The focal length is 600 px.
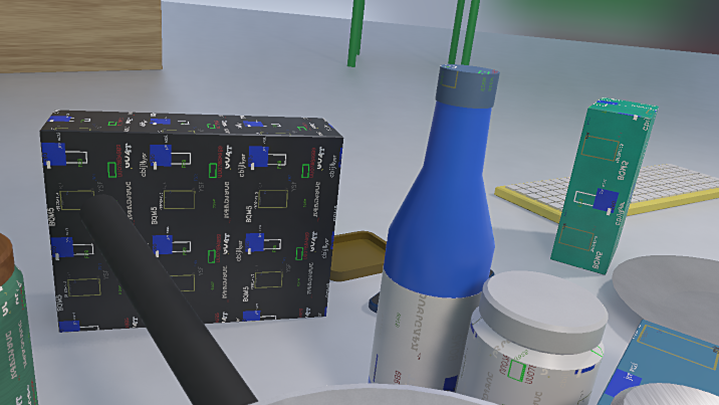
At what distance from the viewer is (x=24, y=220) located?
622 mm

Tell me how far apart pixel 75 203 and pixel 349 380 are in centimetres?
23.3

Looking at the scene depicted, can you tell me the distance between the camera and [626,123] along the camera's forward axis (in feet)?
1.983

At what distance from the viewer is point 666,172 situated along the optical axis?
3.388 ft

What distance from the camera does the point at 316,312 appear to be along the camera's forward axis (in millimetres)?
502

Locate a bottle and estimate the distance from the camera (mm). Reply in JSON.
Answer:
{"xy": [439, 242], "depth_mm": 313}

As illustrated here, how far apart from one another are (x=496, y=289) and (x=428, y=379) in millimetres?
76

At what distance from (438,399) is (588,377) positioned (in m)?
0.085

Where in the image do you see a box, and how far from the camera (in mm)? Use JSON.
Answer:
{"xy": [195, 211], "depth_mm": 439}

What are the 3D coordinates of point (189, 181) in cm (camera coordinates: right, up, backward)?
(-12.4, 1.5, -43.0)

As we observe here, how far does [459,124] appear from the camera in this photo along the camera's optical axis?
0.304 meters

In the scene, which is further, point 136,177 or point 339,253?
point 339,253

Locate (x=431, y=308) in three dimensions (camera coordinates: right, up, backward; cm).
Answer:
(3.9, -5.7, -32.3)

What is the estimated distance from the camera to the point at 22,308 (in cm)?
29.3

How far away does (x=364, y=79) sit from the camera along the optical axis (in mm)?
1797

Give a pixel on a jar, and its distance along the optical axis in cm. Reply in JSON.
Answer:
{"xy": [534, 348], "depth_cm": 27.4}

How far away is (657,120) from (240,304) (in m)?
1.474

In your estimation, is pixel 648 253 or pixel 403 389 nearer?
pixel 403 389

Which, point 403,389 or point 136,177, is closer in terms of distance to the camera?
point 403,389

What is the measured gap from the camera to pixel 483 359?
0.291 m
